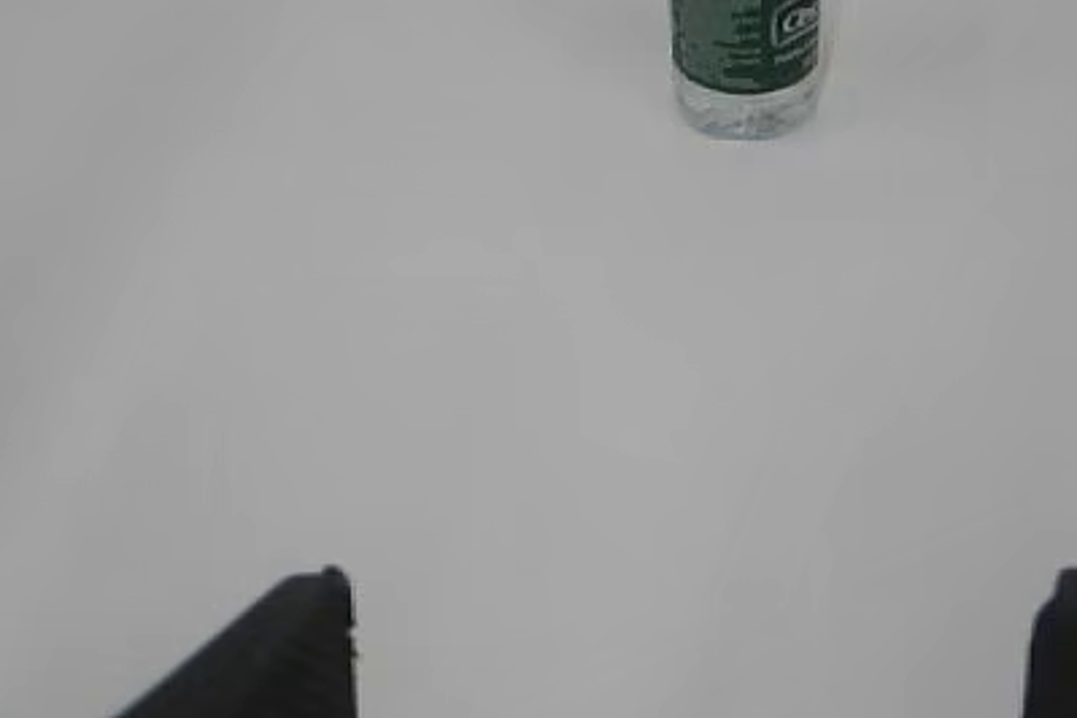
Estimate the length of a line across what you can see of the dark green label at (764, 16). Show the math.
Actual size ≈ 5.5 cm
Edges: (673, 23), (819, 13)
Size in the image = sqrt((819 - 673)^2 + (23 - 13)^2) = 146 px
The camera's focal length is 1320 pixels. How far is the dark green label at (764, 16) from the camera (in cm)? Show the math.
Distance = focal length * actual size / size in the image = 1320 * 5.5 / 146 = 49.7 cm
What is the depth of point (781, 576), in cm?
40.4
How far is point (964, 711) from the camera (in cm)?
37.3
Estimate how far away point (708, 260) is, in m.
0.490
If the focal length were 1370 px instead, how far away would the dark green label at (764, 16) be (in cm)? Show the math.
Distance = focal length * actual size / size in the image = 1370 * 5.5 / 146 = 51.6 cm
